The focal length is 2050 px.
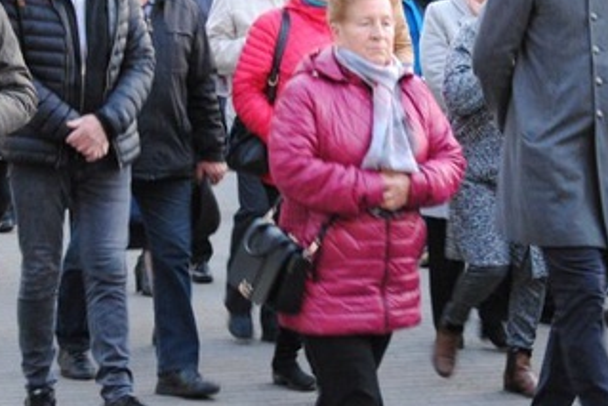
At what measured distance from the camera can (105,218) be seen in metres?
7.79

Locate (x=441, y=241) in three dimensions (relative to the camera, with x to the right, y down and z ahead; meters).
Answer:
(0.65, 0.18, 9.73)

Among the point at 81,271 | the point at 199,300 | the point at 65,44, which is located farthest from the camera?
the point at 199,300

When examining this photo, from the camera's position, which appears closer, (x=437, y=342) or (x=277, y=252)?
(x=277, y=252)

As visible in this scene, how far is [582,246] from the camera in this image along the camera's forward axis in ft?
21.5

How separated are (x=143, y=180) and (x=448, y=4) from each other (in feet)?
6.07

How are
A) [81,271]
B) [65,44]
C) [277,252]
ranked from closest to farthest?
[277,252] < [65,44] < [81,271]

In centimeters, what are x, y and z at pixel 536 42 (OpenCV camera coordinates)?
(76, -52, 668)

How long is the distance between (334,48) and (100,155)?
1.56 m

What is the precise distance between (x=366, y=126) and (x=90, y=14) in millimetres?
1872

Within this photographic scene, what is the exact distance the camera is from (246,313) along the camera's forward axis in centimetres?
1011

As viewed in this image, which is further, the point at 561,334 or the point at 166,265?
the point at 166,265

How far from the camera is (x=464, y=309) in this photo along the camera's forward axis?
889 cm

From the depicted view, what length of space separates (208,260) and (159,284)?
3.93m

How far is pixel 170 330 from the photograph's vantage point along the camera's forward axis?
28.1 feet

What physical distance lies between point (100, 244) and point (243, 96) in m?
1.08

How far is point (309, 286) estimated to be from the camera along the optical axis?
622 cm

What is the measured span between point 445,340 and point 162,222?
4.40 ft

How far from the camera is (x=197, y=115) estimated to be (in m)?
8.80

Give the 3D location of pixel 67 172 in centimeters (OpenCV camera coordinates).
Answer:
(-89, -12, 776)

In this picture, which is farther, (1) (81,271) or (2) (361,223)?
(1) (81,271)

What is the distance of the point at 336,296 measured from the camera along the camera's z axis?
244 inches

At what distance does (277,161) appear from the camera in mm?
6229
